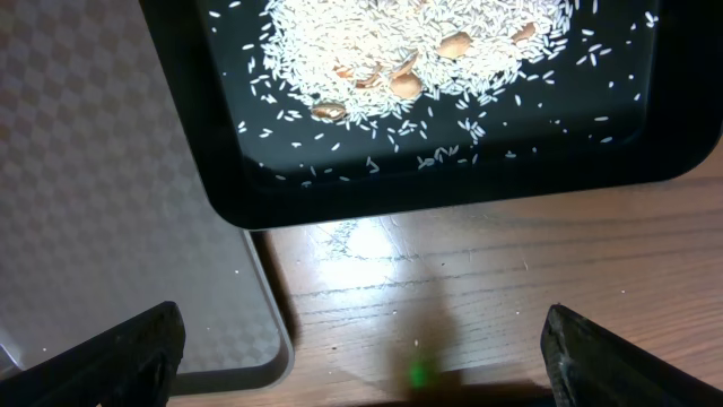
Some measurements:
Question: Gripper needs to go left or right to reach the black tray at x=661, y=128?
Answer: Right.

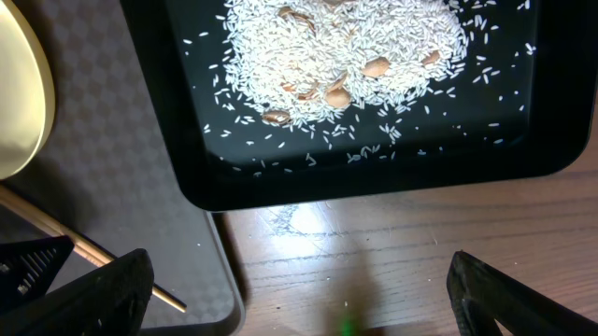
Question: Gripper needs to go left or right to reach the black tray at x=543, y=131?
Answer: Right.

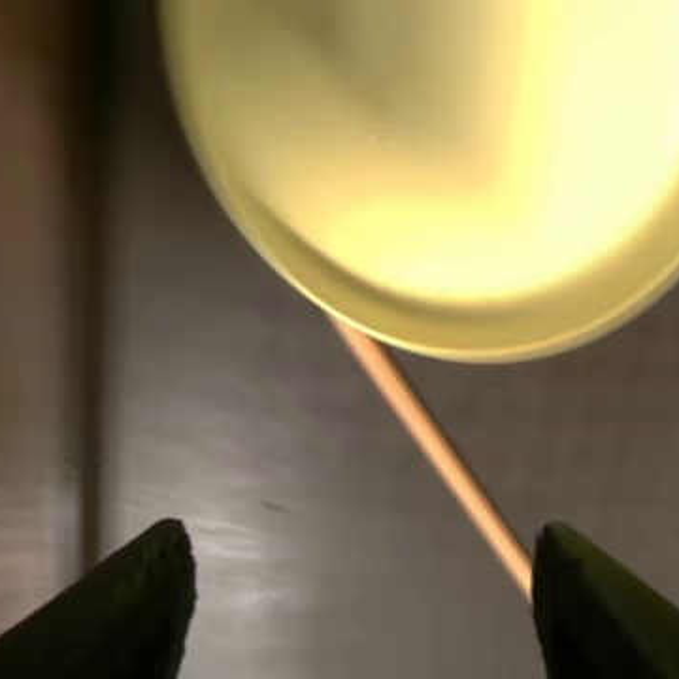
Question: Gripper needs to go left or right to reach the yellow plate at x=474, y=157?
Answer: Right.

